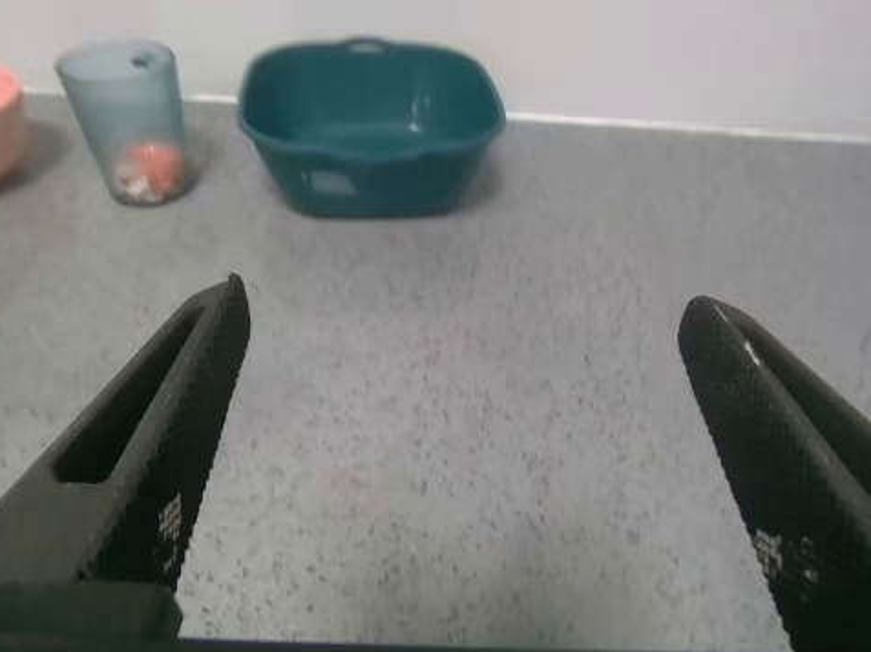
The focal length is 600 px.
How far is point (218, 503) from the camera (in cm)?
30.9
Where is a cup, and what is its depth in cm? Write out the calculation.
Position in the image: (136, 126)
Edge pixels: (112, 42), (137, 205)
Span in pixels = √((137 - 112)² + (205 - 42)²) = 165 px
Actual span ≈ 13.0 cm
Depth = focal length · actual span / span in pixels = 600 · 13.0 / 165 = 47.3 cm
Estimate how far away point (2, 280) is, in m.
0.42
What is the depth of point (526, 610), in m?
0.28
